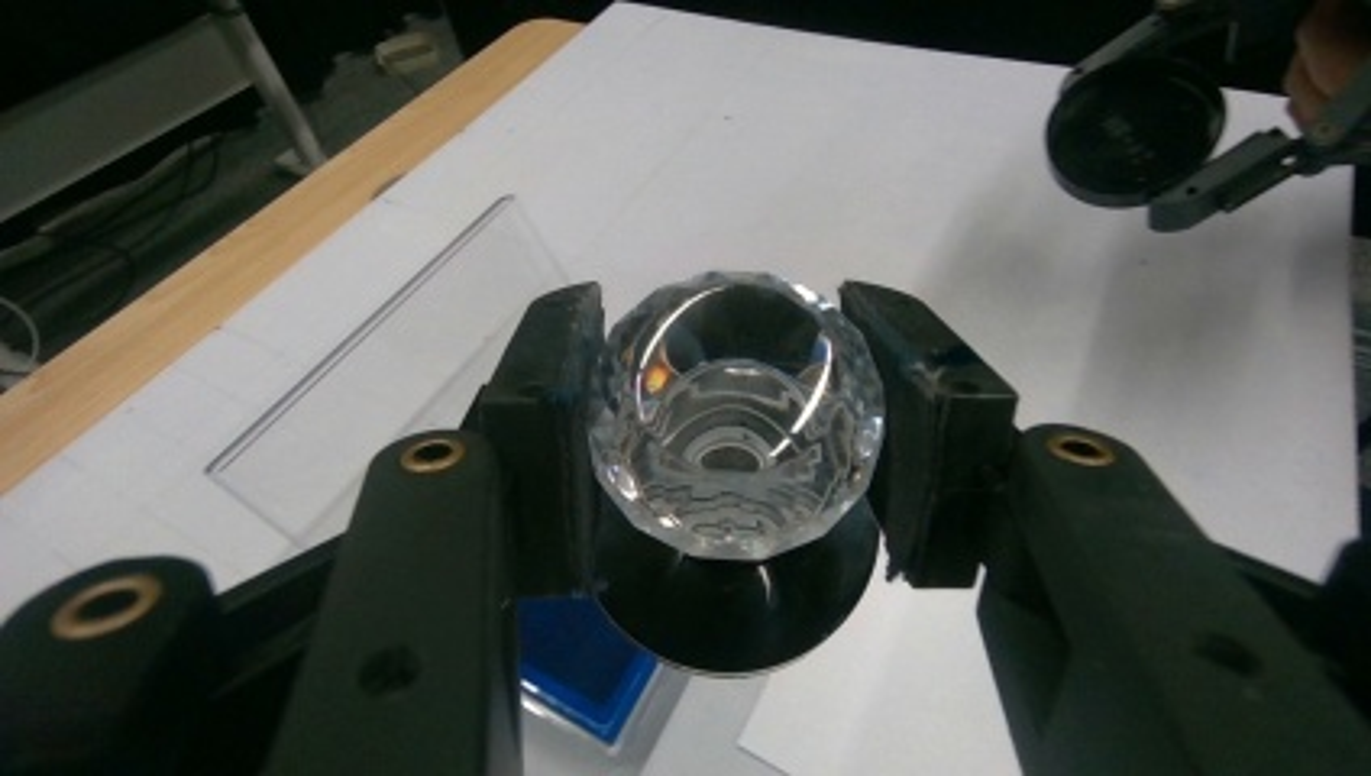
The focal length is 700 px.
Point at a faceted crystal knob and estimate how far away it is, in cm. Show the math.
Location: (735, 383)
Edge pixels: (735, 273), (735, 557)
Size in pixels = 557 − 273 = 284 px
Real size ≈ 4.0 cm
Distance from the camera = focal length × real size / size in pixels = 700 × 4.0 / 284 = 9.9 cm
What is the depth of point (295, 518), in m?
0.215
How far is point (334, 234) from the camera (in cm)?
40.9
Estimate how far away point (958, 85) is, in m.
0.448
